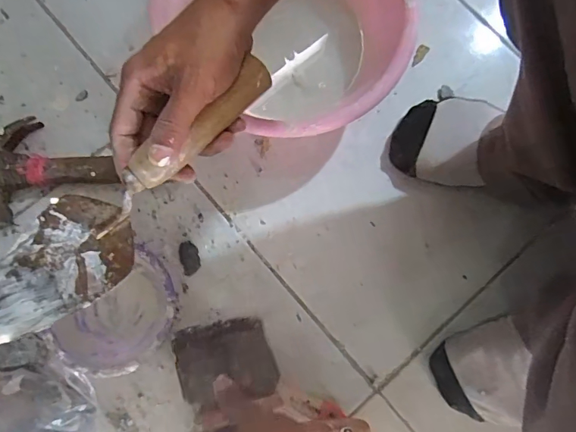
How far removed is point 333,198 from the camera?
0.53m

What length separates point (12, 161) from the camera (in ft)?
1.55

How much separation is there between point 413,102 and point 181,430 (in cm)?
45.4

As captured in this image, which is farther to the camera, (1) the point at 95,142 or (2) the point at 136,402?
(1) the point at 95,142

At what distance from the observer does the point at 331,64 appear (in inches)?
22.15

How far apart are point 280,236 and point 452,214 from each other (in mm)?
202

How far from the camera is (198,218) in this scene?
50.9 centimetres

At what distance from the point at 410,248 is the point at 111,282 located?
13.38 inches

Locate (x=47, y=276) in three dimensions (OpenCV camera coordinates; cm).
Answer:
(-18.2, 4.6, 32.6)

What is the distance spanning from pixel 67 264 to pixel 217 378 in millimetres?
184

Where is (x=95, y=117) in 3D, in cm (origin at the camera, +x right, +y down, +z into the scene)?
(-23.1, -11.8, 52.0)

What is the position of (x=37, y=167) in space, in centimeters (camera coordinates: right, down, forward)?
(-27.5, -5.3, 47.2)

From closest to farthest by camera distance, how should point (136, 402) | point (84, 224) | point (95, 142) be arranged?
point (84, 224)
point (136, 402)
point (95, 142)

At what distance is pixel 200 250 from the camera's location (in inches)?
19.75

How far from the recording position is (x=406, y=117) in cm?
54.5

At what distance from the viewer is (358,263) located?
1.719 ft

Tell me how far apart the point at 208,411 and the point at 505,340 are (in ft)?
1.01

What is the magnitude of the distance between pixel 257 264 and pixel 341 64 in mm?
267

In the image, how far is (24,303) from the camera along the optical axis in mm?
318

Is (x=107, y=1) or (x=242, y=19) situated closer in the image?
(x=242, y=19)

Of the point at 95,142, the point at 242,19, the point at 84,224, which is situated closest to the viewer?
the point at 242,19

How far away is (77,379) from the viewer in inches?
17.41
